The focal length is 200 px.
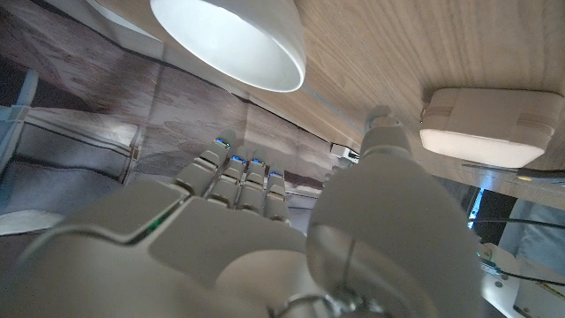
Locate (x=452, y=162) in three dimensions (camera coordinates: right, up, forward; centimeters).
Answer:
(43.3, 0.3, 48.7)

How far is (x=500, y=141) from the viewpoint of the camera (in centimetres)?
18.7

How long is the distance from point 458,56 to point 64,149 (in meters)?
0.588

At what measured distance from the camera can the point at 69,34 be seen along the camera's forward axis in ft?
1.048

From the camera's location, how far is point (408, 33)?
0.561 feet

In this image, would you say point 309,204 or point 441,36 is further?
point 309,204

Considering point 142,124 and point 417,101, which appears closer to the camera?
point 417,101

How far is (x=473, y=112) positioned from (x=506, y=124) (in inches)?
1.03

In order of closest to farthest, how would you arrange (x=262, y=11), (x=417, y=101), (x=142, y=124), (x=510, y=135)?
(x=262, y=11)
(x=510, y=135)
(x=417, y=101)
(x=142, y=124)

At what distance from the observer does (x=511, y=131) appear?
181mm

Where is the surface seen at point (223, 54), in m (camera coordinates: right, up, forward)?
(-0.064, 0.117, 0.226)

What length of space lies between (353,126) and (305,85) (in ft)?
0.717

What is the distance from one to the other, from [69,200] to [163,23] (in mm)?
420

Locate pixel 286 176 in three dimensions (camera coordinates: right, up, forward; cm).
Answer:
(2.7, -4.1, 67.9)

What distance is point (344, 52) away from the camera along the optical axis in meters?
0.229

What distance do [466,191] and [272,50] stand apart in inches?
79.36

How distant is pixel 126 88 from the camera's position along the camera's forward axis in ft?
1.359

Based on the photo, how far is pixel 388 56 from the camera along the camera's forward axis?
20.9cm

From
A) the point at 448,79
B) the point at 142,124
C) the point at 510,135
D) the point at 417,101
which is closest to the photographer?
the point at 510,135

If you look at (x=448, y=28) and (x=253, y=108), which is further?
(x=253, y=108)

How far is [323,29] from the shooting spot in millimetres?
207

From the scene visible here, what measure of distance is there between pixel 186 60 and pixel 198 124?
0.141m

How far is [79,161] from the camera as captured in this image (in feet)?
1.250
